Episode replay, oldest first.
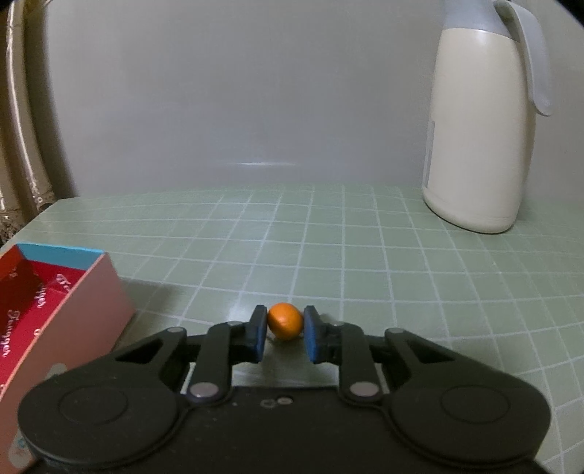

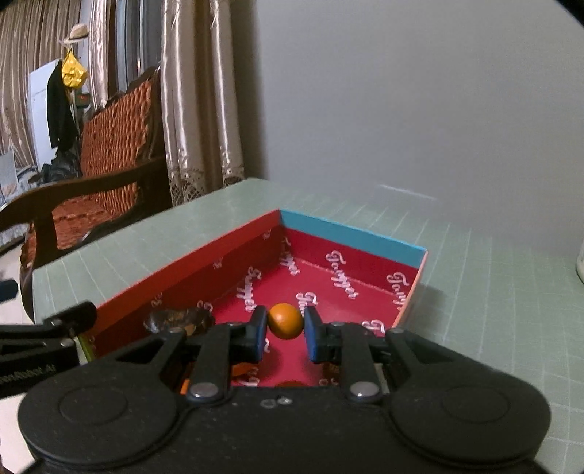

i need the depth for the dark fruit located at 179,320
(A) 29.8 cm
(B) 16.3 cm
(B) 16.3 cm
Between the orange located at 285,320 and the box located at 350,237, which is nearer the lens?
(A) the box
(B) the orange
(B) the orange
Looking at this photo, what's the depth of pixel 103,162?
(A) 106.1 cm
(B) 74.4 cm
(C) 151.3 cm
(A) 106.1 cm
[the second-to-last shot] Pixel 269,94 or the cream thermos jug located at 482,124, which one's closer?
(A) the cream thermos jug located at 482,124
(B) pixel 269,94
(A) the cream thermos jug located at 482,124
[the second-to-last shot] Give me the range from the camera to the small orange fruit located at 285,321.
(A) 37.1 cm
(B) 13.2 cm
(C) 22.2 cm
(B) 13.2 cm
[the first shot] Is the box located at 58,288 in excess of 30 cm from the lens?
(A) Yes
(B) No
(B) No
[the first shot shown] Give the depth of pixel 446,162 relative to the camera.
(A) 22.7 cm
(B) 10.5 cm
(A) 22.7 cm
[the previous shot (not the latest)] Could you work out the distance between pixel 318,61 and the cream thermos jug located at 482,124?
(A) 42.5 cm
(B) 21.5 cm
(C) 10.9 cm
(B) 21.5 cm
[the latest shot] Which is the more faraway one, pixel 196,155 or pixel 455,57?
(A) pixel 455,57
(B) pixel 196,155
(B) pixel 196,155
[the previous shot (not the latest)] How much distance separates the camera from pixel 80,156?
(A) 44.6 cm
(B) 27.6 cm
(A) 44.6 cm
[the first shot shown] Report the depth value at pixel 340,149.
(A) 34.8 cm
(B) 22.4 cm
(A) 34.8 cm
